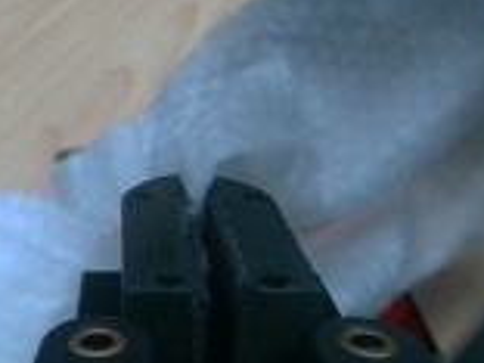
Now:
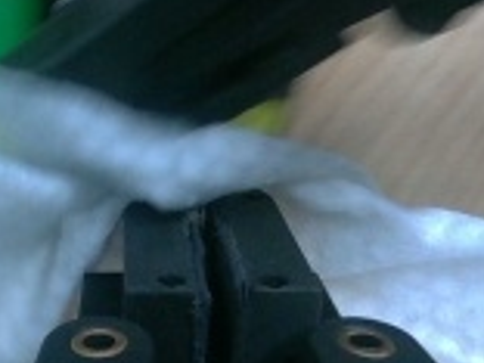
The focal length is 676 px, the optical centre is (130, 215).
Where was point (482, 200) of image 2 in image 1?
out of view
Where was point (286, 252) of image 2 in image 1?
on the gripper
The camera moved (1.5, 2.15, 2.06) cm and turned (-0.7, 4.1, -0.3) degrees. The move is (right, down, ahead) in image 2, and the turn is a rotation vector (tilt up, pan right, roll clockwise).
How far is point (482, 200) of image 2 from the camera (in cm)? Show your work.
Match in image 1: out of view, so can't triangulate
Depth ≈ 19.8 cm
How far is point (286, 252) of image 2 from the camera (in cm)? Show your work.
Match in image 1: it moves with the camera, so can't triangulate
Depth ≈ 8.0 cm
